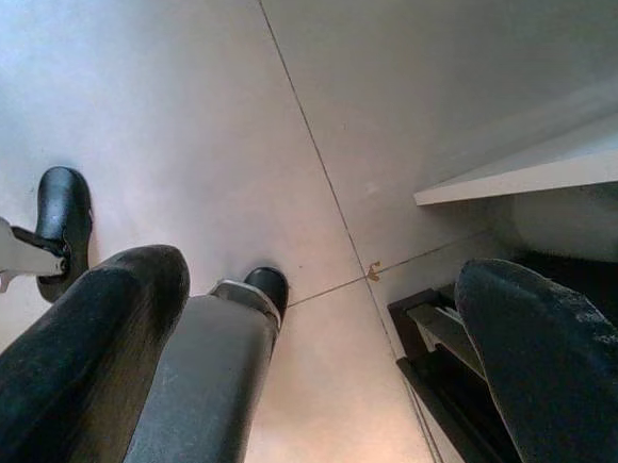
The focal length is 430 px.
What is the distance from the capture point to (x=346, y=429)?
661 millimetres

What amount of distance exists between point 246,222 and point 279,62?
0.759 ft

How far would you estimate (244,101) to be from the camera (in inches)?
23.72

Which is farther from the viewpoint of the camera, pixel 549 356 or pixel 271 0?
pixel 271 0

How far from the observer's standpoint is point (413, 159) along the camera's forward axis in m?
0.623

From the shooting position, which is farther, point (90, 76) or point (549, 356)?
point (90, 76)

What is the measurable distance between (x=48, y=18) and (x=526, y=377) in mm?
722

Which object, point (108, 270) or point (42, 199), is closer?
point (108, 270)

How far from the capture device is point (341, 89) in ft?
1.998

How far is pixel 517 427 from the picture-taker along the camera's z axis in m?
0.080

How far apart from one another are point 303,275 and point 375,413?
238 millimetres

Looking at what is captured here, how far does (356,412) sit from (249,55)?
0.546 meters

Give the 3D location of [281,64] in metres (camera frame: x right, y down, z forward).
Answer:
(-0.038, -0.234, 0.600)

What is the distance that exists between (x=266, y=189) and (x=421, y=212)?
22.6cm

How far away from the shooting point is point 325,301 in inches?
25.46

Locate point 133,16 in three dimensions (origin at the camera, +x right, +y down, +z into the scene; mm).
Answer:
(-243, -298, 586)

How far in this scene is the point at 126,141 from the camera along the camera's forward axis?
0.601 m

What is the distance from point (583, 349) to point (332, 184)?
0.569 m

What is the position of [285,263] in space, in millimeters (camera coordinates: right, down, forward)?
(-35, 47, 635)

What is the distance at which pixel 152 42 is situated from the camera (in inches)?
23.24

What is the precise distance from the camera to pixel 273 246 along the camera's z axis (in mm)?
631
